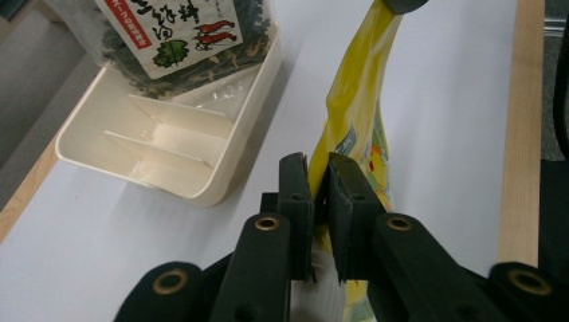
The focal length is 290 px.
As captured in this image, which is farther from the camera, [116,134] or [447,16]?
[447,16]

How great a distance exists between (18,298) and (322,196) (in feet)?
1.251

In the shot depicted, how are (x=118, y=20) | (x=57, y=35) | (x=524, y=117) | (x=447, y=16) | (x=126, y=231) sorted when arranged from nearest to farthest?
(x=118, y=20), (x=524, y=117), (x=126, y=231), (x=447, y=16), (x=57, y=35)

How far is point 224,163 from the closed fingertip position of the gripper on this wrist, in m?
0.174

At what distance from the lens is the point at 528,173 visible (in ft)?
0.842

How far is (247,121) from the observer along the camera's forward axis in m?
0.305

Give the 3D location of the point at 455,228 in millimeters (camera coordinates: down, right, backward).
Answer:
(58, 147, -249)

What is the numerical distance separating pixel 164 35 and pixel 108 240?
222mm

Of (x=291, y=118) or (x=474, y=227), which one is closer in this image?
(x=474, y=227)

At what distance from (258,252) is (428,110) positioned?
11.40 inches

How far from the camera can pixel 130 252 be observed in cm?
30.2

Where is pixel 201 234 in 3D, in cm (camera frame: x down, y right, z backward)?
(7.4, -8.4, -29.4)

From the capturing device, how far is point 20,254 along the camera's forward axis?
1.074 feet

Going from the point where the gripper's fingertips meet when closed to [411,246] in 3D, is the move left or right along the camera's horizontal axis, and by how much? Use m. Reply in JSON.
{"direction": "right", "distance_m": 0.018}

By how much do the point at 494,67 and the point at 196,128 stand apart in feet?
1.073

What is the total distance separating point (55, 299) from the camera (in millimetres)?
297

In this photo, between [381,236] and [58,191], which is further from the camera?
[58,191]

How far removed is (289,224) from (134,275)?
28.4 centimetres

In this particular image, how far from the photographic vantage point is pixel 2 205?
3.777 feet

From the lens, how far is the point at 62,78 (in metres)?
1.408

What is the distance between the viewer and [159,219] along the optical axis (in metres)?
0.311

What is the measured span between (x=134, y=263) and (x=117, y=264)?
0.067ft

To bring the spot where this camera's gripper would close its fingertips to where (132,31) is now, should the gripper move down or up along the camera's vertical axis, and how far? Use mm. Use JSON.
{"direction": "up", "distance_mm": 115}

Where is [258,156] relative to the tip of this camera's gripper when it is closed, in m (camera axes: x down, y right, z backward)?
(-0.013, -0.039, -0.205)

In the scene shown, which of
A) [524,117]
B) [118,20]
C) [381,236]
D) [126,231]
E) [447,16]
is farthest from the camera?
[447,16]

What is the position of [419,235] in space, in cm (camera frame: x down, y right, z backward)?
(1.7, 3.1, -6.7)

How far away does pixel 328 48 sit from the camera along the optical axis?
14.21 inches
